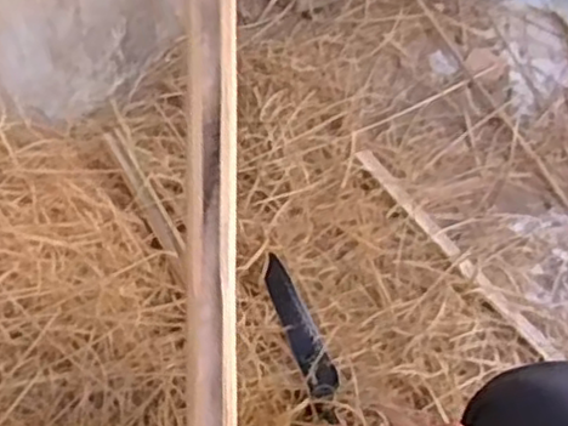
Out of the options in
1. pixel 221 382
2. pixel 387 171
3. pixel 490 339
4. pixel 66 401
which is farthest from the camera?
pixel 387 171

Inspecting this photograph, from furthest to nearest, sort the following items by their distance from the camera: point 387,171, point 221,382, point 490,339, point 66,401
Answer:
1. point 387,171
2. point 490,339
3. point 66,401
4. point 221,382

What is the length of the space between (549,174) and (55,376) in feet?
2.628

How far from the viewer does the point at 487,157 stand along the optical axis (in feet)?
4.212

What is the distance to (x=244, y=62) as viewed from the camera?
1.335 m

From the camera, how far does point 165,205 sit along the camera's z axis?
1095 mm

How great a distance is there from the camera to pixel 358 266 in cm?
110.1

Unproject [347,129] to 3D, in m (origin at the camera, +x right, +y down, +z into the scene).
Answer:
(0.099, -0.127, 1.286)

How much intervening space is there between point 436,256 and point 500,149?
9.99 inches

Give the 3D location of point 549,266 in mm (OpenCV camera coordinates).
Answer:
(384, 80, 1175)

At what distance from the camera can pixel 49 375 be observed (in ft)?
2.989

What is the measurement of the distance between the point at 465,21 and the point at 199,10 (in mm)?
1191

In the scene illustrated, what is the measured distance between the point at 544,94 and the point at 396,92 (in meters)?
0.244

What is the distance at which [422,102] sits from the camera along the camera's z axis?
1362mm

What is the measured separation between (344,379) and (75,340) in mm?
323

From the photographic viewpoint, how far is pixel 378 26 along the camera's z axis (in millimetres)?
1442

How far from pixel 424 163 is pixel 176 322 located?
508mm

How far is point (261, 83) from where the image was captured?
131.1 cm

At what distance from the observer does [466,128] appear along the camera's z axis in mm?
1319

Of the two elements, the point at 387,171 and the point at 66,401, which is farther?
the point at 387,171

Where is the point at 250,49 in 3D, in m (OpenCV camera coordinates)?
(-0.055, -0.262, 1.348)

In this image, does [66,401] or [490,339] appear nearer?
[66,401]
